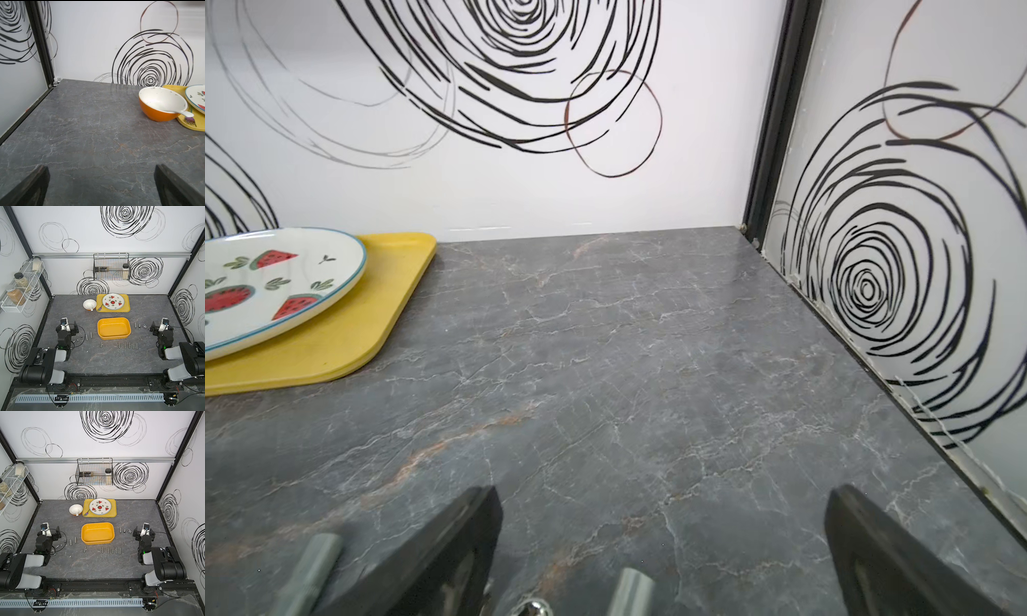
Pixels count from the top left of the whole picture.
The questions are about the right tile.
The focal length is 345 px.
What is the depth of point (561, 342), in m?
0.303
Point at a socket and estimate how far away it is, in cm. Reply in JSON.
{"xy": [629, 590], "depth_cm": 15.5}
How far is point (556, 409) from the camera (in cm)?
24.9
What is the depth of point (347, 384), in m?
0.255
